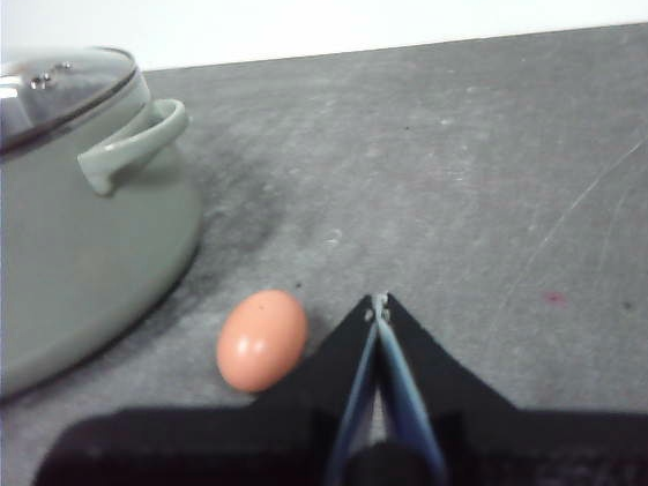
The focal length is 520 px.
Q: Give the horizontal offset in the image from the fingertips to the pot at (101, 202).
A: 0.147 metres left.
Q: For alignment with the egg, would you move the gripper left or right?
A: Left.
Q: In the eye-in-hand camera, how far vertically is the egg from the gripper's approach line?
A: 0.083 metres down.
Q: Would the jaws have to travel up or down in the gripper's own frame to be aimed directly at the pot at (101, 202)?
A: Down.
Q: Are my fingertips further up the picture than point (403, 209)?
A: No.
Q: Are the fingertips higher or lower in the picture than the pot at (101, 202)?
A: Lower.
